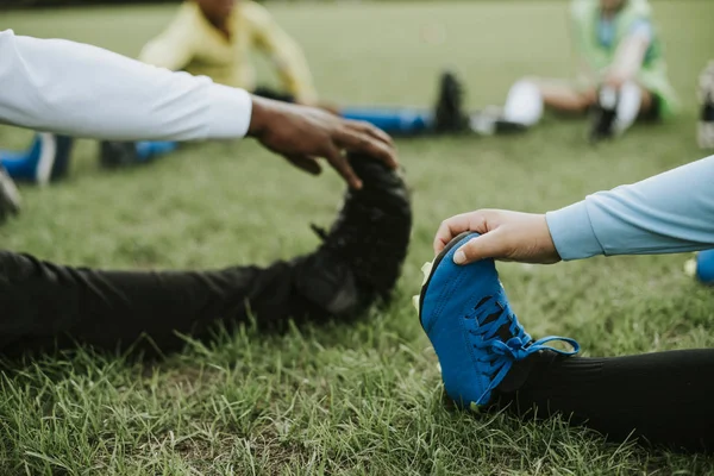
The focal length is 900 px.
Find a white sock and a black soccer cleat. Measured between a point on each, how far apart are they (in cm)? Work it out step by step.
White sock: at (627, 106), depth ≈ 259.8 cm
Black soccer cleat: at (361, 243), depth ≈ 137.8 cm
Offset in the image plane ≈ 87.1 cm
Depth offset = 259.8 - 137.8 = 122.0 cm
Distance = √(offset in the image plane² + depth offset²) = √(87.1² + 122.0²) = 149.9 cm
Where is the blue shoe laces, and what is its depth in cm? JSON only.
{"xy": [511, 346], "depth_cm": 112.8}
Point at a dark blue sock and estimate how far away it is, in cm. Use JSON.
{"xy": [393, 119], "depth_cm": 258.9}
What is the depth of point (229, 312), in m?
1.34
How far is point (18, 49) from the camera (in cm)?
112.0
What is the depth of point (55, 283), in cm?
122.6
